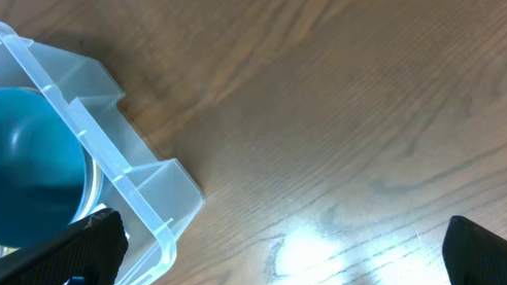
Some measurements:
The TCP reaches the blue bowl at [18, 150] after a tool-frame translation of 12.5 inches left, 5.1 inches down and 10.7 inches forward.
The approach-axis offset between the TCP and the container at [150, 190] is 7.2 inches.
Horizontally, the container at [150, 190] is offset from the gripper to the left.
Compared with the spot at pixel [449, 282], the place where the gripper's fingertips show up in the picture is higher.
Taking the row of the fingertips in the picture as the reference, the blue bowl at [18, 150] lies above it.
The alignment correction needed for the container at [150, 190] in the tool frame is 4.8 inches left and 4.7 inches down.
